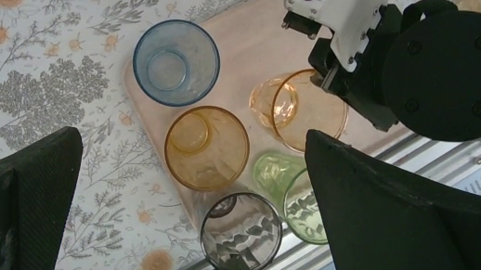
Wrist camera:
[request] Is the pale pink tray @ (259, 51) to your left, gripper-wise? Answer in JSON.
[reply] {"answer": false}
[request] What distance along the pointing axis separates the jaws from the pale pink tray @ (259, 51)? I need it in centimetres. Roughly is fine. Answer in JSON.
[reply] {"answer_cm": 28}
